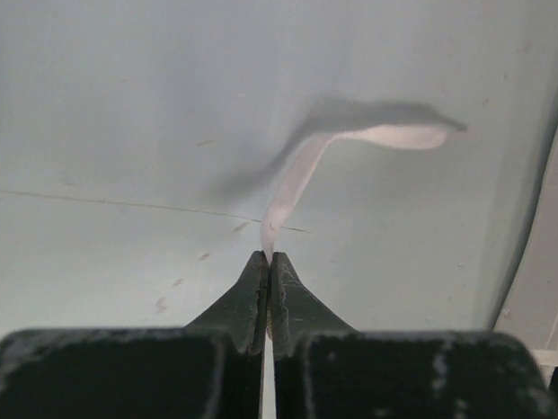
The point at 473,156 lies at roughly 18.9 cm from the camera.
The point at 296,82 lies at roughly 15.4 cm from the camera.
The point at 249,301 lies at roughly 9.3 cm from the camera.
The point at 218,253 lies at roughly 16.2 cm from the camera.
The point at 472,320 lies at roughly 21.8 cm from the camera.
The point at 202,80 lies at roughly 14.3 cm from the camera.
